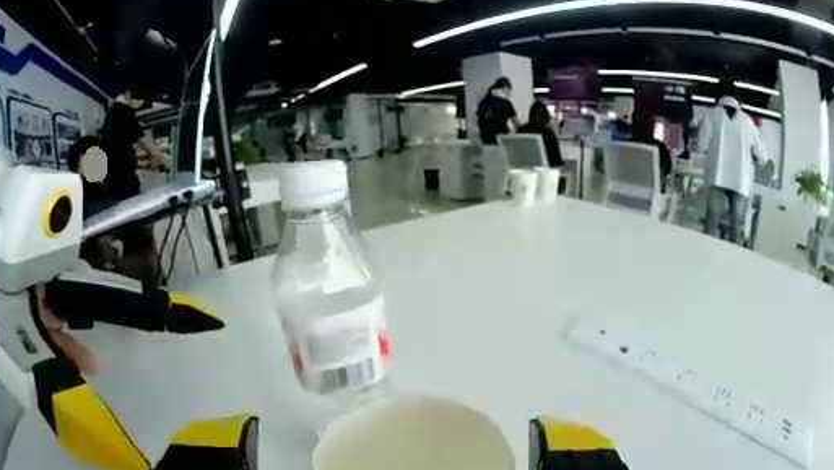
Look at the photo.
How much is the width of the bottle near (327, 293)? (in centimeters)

4.8 centimeters

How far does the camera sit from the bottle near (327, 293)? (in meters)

0.154 meters

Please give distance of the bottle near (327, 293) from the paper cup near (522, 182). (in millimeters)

741 millimeters

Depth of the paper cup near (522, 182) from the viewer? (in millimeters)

768 millimeters

